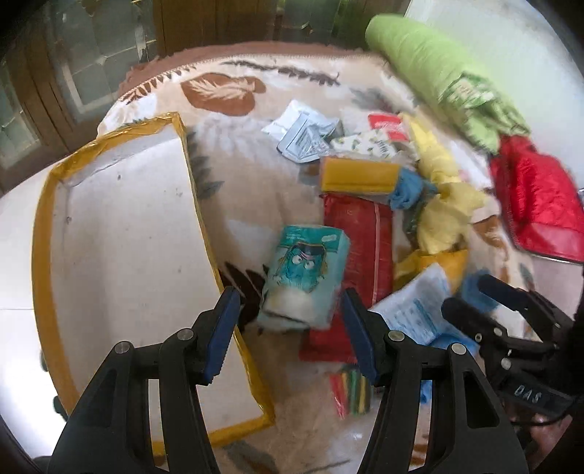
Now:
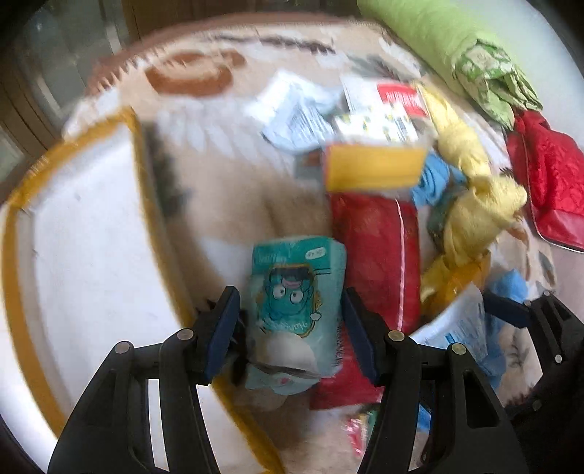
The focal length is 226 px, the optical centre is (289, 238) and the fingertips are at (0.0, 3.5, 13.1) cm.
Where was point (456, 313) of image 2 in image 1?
[422, 285]
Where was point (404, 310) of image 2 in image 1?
[378, 283]
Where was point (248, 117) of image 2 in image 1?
[266, 133]
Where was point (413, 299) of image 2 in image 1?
[386, 275]
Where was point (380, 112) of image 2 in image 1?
[368, 136]
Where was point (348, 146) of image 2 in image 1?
[339, 159]
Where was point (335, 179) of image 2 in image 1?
[328, 184]
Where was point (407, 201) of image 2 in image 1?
[383, 204]
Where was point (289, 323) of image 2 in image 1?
[300, 281]
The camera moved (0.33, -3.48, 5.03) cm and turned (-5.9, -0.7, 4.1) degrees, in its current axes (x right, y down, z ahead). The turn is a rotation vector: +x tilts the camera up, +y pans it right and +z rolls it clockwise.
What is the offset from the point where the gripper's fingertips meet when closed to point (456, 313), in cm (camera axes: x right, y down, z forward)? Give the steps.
In image 1: (422, 285)
Lens distortion: too large to triangulate
Depth by eye ~ 11.5 cm
Right of the camera ~ 11.2 cm
Down from the camera ~ 5.1 cm
From the fingertips = (right, down, depth) - fingertips = (11.2, 5.1, 11.5) - (0.0, 3.5, 13.1) = (11.2, 1.6, -1.6) cm
Between the fingers? no
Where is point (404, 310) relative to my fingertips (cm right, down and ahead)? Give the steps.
In image 1: (378, 283)
Lens distortion: too large to triangulate
Depth by eye ~ 13.3 cm
Right of the camera ~ 7.7 cm
Down from the camera ~ 4.9 cm
From the fingertips = (right, down, depth) - fingertips = (7.7, 4.9, 13.3) - (0.0, 3.5, 13.1) = (7.7, 1.4, 0.2) cm
Between the fingers? no
